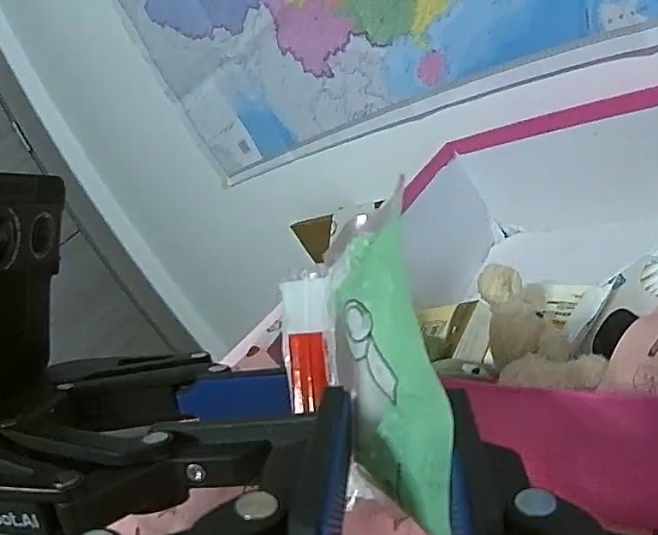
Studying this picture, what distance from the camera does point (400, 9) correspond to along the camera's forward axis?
1.374 ft

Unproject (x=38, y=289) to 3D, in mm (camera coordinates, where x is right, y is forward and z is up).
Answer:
(-113, 183, -8)

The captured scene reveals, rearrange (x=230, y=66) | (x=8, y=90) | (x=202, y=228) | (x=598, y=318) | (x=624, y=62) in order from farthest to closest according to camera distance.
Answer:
(x=8, y=90) > (x=202, y=228) > (x=230, y=66) > (x=624, y=62) > (x=598, y=318)

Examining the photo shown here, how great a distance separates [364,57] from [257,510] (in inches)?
18.87

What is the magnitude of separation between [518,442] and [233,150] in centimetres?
68.2

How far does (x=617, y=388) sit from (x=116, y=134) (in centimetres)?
116.2

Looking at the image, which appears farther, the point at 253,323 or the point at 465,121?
the point at 253,323

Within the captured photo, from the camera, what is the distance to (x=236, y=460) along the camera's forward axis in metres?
0.123

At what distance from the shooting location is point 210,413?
0.582ft

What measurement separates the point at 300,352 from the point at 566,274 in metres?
0.275

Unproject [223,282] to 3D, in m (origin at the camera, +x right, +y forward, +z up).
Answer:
(-0.246, 1.217, -0.033)

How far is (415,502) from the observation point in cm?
10.1

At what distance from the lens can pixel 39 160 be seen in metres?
1.328

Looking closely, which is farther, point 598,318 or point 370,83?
point 370,83

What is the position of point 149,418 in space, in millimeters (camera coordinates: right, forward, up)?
(-68, 185, -56)

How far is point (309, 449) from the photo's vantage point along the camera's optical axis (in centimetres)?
9.3

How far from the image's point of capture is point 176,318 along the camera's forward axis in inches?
61.87

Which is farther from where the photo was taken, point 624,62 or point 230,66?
point 230,66

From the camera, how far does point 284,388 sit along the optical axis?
0.170m

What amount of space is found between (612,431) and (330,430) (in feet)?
0.356

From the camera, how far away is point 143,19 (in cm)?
72.0

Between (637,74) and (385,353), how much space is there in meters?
0.328

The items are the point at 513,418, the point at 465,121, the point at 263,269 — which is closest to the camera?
the point at 513,418
